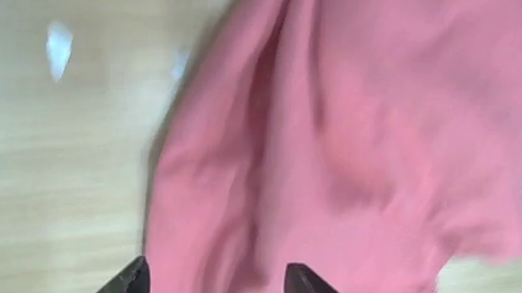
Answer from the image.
Test item: indicate whether the pink cloth at (x=417, y=52) is located left or right of the gripper.
Right
You're trying to reach the small white tag at (x=61, y=38). Move left or right?
Left
How far in front of the end effector tip, along its axis, is the small white tag at (x=61, y=38), in centimetres?
8.6cm
I need the approach-axis distance from the fingertips to the pink cloth at (x=417, y=52). Use centimetres.
11.2cm
